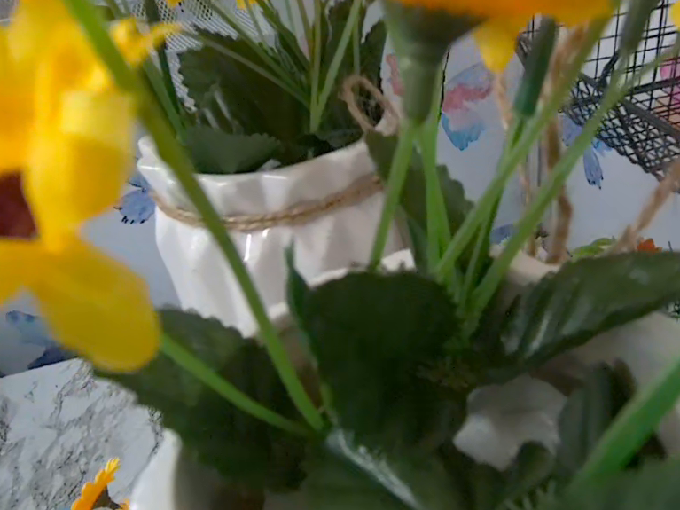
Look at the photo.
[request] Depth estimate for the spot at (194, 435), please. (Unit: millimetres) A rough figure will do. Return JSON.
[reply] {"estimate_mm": 89}
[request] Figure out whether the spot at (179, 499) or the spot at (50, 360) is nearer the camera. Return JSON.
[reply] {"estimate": "spot at (179, 499)"}
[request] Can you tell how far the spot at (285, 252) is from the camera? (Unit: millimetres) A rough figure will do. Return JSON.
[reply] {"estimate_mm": 155}
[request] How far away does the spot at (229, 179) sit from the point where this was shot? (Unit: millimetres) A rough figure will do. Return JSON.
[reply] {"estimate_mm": 164}
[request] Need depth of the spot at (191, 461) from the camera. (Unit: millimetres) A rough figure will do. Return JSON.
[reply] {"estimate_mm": 93}
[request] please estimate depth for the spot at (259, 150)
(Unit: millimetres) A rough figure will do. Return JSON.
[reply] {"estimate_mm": 167}
